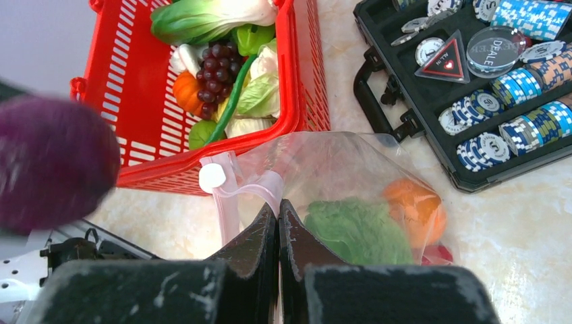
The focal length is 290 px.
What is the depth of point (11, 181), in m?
0.132
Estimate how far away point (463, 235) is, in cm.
36.0
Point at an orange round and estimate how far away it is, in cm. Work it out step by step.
Position in the image: (187, 87)
Endpoints: (185, 71), (189, 112)
Size in pixels = √((189 - 185)² + (112 - 71)²) = 41 px
Actual size ≈ 7.2 cm
Depth = focal length · actual size / size in pixels = 290 · 7.2 / 41 = 50.9 cm
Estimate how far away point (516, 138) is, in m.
0.307
